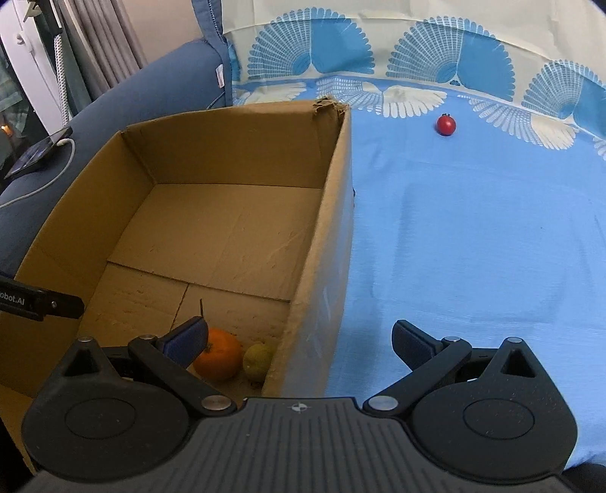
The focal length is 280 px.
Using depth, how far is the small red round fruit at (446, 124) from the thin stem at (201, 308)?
About 42.0 centimeters
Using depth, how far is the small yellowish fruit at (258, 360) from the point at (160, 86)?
About 48.1 centimeters
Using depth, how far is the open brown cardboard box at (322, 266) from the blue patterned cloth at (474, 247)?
About 22.6 centimeters
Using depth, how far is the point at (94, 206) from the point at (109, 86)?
About 66.4 centimeters
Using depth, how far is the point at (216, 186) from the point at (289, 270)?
About 15.9 centimeters
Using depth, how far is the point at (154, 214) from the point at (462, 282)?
About 36.8 centimeters
